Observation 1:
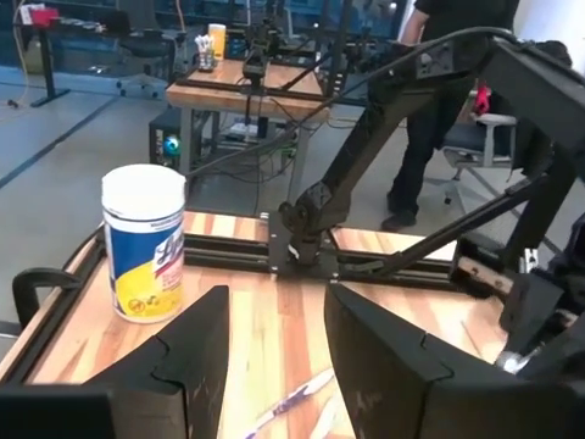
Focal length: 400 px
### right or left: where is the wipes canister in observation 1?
Left

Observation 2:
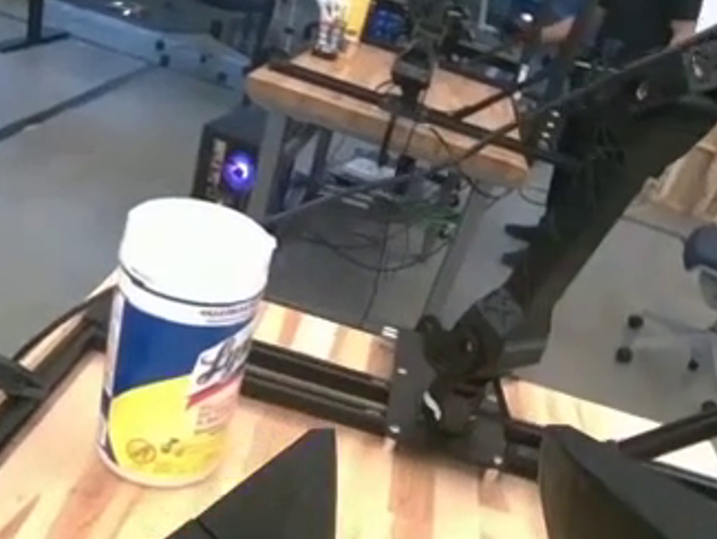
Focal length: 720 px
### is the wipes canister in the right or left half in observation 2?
Left

